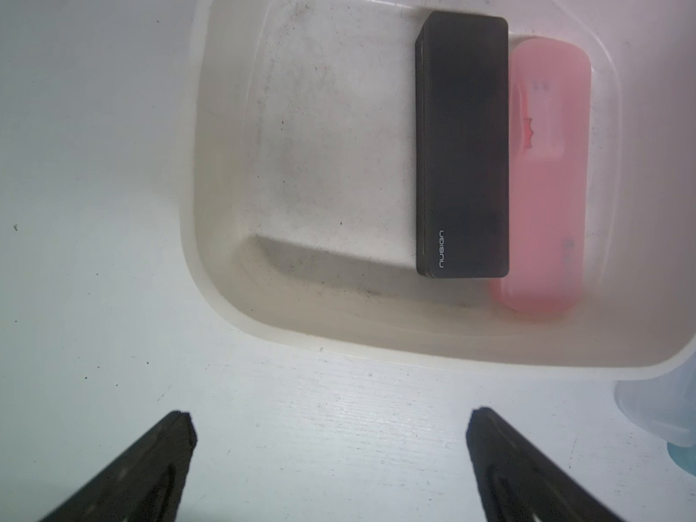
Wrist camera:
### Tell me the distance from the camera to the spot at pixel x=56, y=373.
21.3 cm

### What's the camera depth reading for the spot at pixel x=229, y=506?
23.6 cm

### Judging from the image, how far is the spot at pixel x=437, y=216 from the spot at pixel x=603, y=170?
17.2 cm

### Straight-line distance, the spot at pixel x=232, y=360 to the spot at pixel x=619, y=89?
40.5 cm

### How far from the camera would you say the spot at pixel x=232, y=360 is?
23.4 cm

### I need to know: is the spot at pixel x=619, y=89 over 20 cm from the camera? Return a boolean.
true

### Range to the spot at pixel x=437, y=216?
23.6 cm

